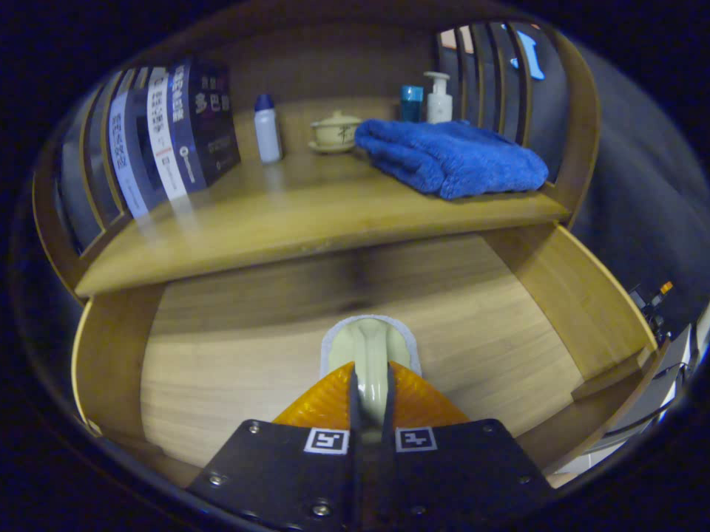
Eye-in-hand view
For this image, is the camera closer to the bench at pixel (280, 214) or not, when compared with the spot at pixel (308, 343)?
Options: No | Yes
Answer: Yes
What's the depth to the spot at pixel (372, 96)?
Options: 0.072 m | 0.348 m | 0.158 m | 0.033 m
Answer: 0.348 m
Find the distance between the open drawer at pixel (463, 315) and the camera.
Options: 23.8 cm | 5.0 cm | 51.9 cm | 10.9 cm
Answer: 23.8 cm
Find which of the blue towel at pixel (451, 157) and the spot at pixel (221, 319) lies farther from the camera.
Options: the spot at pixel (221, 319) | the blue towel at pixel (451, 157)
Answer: the spot at pixel (221, 319)
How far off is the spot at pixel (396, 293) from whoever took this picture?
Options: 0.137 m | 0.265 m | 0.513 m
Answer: 0.265 m
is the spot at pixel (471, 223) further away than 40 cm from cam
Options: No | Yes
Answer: No
